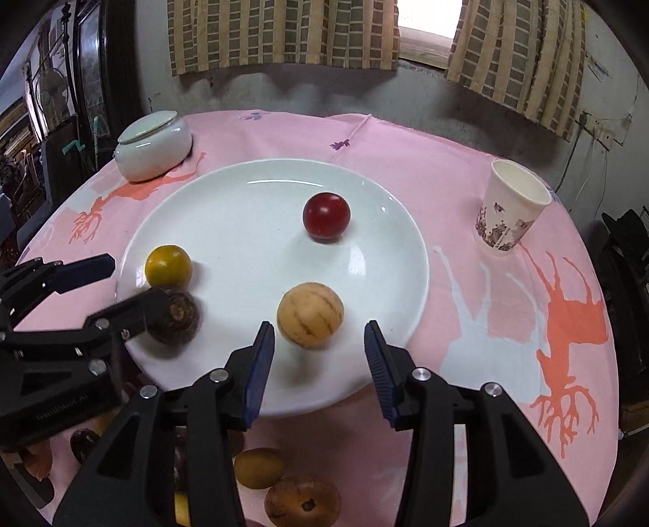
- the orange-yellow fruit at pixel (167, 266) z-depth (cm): 16
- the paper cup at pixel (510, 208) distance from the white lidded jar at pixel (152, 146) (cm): 44
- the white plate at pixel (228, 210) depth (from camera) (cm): 24
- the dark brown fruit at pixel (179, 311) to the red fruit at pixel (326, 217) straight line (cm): 13
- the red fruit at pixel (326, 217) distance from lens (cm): 20
